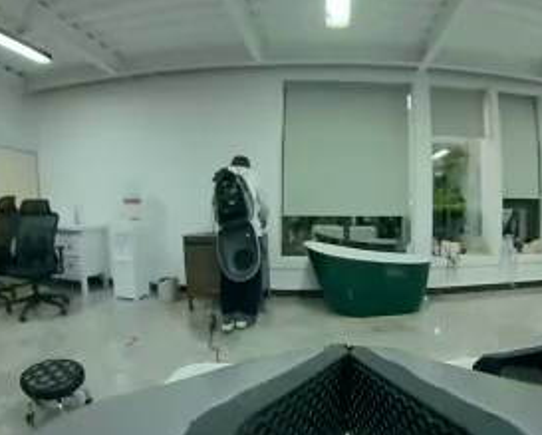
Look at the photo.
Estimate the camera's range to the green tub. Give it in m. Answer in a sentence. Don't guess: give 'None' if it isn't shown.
From the viewpoint of this photo, the green tub is 2.64 metres away.

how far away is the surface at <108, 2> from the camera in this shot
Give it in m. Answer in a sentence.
Judging by eye, the surface at <108, 2> is 2.44 metres from the camera.

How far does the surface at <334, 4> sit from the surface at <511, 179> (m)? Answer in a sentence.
In the real scene, the surface at <511, 179> and the surface at <334, 4> are separated by 3.10 metres, point to point.

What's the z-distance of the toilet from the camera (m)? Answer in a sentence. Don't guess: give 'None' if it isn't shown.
None

